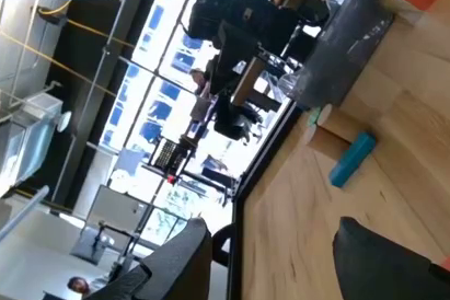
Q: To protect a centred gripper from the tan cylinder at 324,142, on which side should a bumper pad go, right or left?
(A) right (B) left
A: (A)
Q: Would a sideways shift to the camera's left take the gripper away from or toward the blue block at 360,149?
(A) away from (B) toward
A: (A)
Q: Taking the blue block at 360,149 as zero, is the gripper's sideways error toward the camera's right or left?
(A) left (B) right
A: (A)
